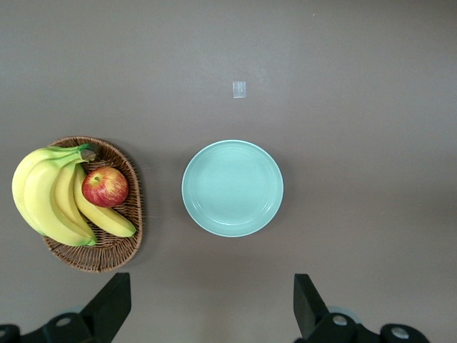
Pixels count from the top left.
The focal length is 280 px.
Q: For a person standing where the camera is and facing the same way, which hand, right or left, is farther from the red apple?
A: right
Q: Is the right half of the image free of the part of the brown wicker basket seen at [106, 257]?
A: yes
